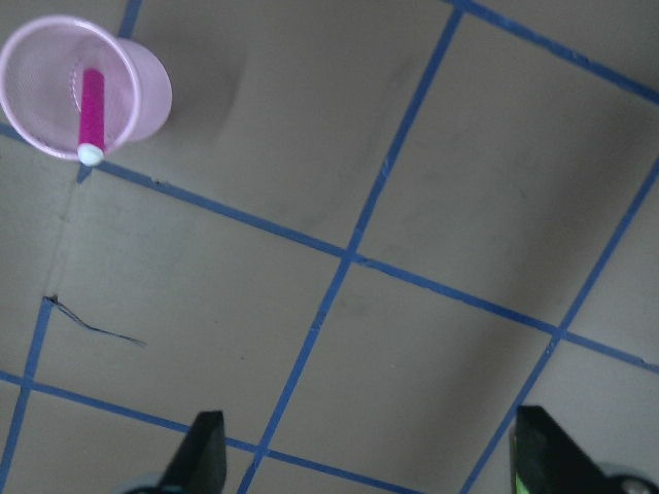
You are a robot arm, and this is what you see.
Centering the tool tip on the pink pen calls for a sideways translation of 17 cm to the left.
In the end effector's frame, the pink pen's up/down displacement from the approach line is 11 cm up.
The fingertips would draw even with the pink pen after a forward move of 17 cm.
